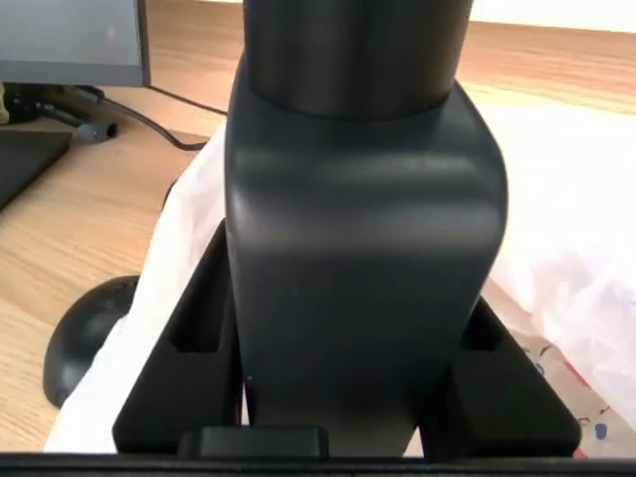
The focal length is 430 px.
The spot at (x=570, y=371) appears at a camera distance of 0.24 m.
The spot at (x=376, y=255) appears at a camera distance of 0.06 m.
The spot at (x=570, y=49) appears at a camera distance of 0.34 m.
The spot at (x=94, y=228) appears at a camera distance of 0.36 m.
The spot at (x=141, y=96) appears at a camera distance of 0.48 m.
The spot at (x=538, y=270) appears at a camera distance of 0.24 m.
